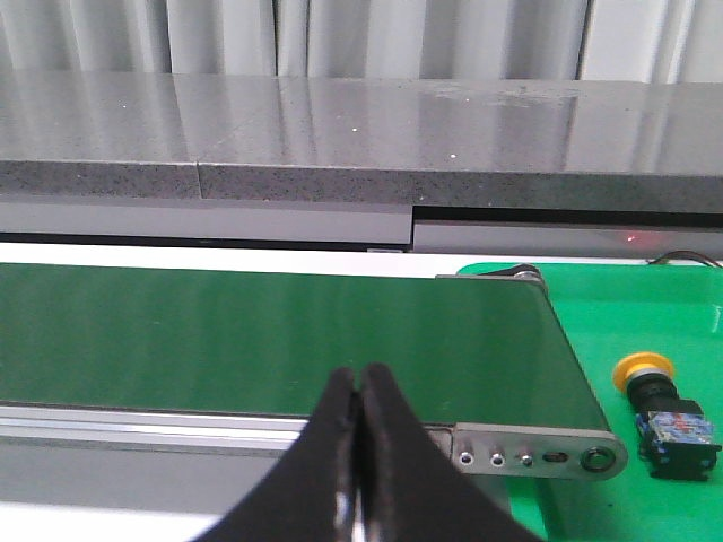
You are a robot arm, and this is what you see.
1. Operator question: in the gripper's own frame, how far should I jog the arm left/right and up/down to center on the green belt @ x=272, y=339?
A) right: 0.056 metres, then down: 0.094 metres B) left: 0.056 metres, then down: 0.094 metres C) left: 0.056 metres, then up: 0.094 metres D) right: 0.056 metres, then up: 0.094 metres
B
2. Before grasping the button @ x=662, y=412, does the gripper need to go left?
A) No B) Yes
A
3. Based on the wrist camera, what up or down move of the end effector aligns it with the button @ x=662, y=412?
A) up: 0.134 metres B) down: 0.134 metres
B
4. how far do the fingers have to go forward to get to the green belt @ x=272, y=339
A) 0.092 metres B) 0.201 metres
B
